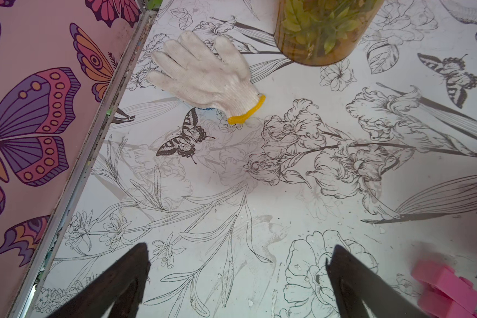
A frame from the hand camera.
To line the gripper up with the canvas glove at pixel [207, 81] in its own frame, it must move 4.6 centimeters up.
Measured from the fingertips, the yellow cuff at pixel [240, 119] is 19.6 centimeters away.
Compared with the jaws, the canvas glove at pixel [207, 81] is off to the left.
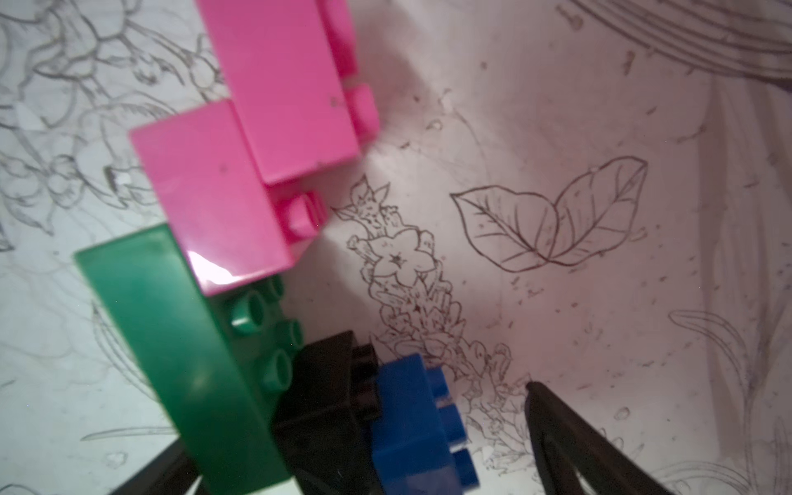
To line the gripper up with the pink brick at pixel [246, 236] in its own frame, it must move 6.4 centimeters up.
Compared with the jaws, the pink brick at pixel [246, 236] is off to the left.
